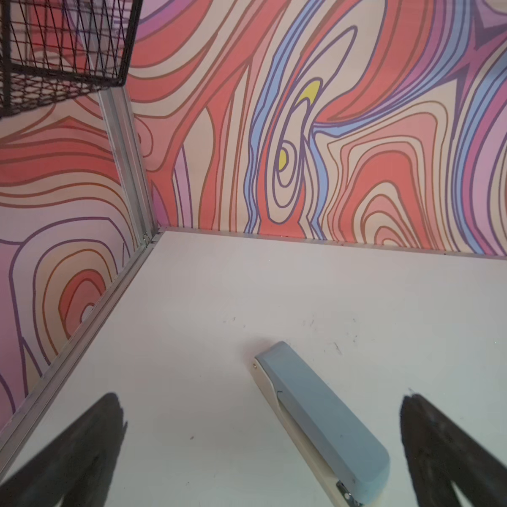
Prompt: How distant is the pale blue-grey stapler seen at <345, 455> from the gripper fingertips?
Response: around 6.4 inches

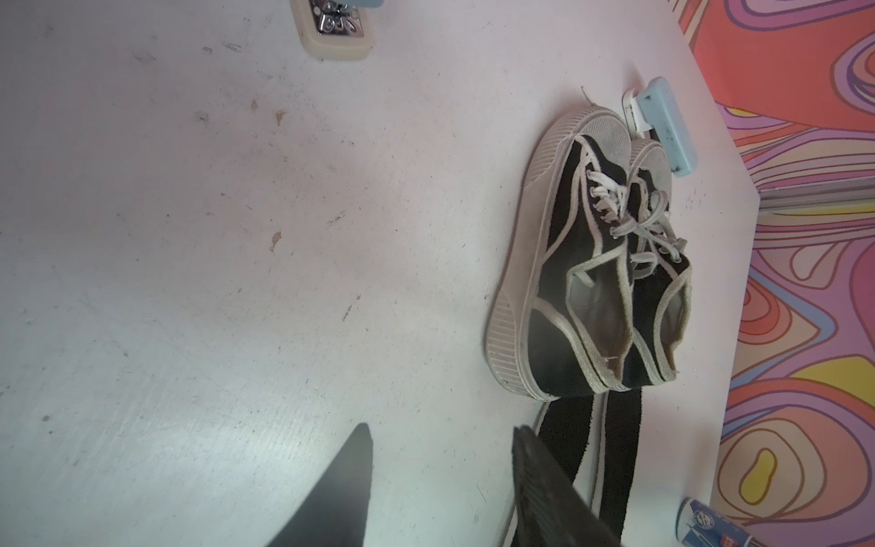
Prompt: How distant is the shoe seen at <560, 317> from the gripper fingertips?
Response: around 5.6 inches

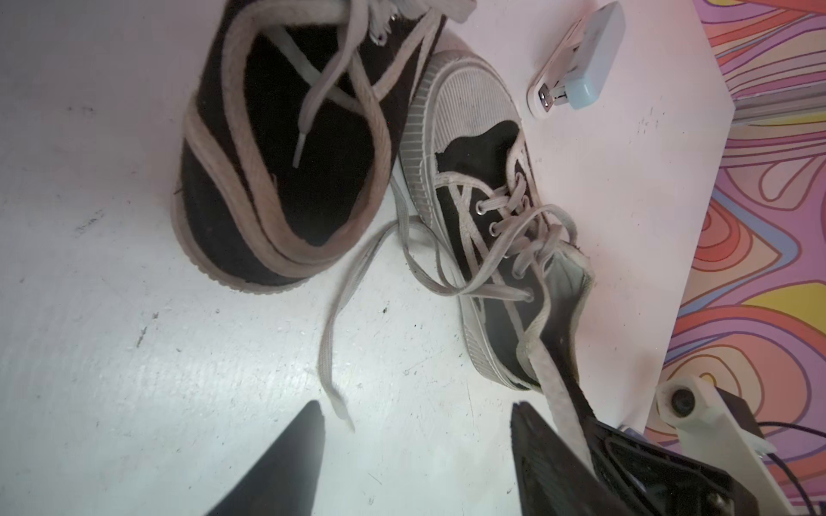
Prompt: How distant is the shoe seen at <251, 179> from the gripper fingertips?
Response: around 3.5 inches

